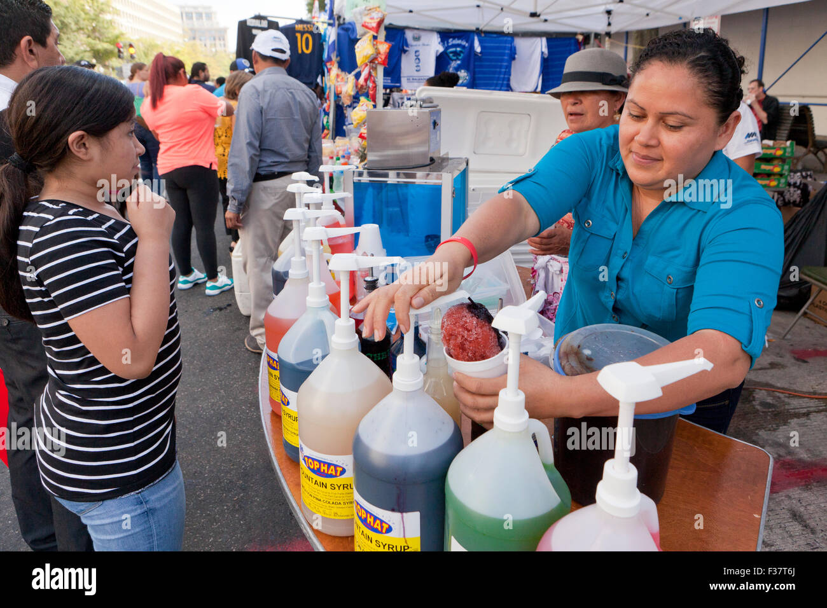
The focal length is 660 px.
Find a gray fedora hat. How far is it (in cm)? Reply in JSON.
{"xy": [592, 73], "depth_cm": 231.0}
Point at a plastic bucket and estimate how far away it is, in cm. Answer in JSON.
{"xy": [603, 432], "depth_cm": 106.2}
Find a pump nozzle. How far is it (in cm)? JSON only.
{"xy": [628, 395], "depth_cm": 72.2}
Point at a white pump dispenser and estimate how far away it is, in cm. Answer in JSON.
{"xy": [619, 474], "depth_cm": 75.2}
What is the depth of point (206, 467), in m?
2.73
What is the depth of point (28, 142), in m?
1.22
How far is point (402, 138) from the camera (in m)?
2.30
